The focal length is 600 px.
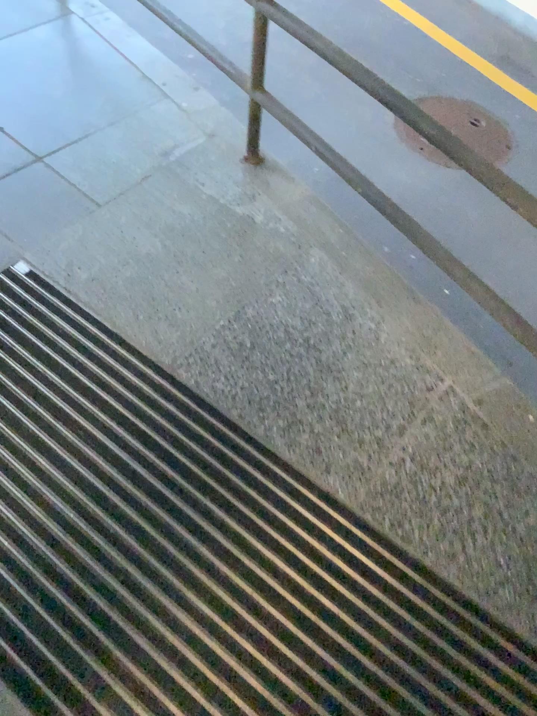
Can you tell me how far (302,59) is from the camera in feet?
13.0

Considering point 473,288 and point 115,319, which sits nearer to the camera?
point 473,288

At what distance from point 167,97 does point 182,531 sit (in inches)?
61.4

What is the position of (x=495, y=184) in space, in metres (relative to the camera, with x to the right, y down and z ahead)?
(0.43, -0.32, 1.13)

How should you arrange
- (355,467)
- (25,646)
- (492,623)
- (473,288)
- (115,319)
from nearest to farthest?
(25,646) → (492,623) → (355,467) → (473,288) → (115,319)

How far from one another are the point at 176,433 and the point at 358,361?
483 millimetres

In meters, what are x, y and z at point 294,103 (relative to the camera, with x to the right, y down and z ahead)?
(0.17, -1.60, 3.85)

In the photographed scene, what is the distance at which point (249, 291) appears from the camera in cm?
160

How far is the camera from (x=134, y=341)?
57.5 inches

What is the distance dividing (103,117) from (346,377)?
4.14 ft

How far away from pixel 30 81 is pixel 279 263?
1.20 metres

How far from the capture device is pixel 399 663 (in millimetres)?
1085

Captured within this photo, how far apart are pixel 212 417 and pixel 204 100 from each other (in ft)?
4.27

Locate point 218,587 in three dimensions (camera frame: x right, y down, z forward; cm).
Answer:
(-9, 45, 113)

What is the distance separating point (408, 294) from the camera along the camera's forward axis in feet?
5.49

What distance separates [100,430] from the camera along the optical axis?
4.31 feet

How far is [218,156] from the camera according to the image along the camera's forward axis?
1936 mm

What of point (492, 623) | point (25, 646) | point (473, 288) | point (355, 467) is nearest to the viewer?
point (25, 646)

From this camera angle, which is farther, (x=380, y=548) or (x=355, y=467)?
(x=355, y=467)

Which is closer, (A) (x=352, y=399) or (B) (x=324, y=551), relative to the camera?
(B) (x=324, y=551)

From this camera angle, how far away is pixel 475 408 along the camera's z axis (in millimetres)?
1431

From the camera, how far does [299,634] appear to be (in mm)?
1096

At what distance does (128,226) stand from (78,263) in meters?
0.19
